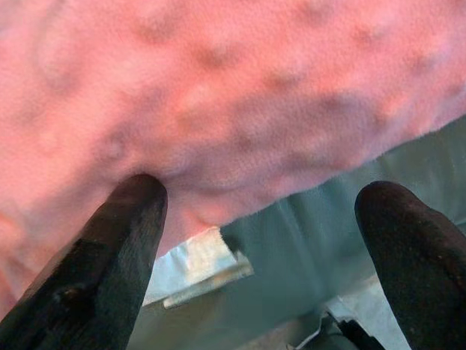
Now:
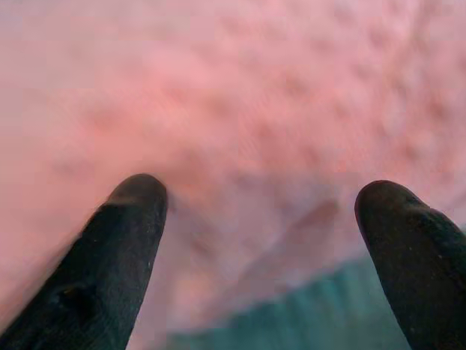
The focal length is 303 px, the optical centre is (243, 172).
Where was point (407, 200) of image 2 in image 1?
on the gripper
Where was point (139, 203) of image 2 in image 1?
on the gripper
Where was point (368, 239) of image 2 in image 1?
on the gripper
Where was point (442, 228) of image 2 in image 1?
on the gripper
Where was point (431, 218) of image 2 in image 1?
on the gripper
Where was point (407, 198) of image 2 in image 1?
on the gripper
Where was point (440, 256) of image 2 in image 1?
on the gripper
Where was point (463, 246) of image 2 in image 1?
on the gripper
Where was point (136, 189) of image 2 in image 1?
on the gripper
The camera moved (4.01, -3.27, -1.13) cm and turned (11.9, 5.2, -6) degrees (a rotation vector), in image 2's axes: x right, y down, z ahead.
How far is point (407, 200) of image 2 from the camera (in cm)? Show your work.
Same point in image 1: it moves with the camera, so can't triangulate
Estimated depth ≈ 8.4 cm
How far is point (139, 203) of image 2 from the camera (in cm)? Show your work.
Same point in image 1: it moves with the camera, so can't triangulate
Estimated depth ≈ 8.1 cm
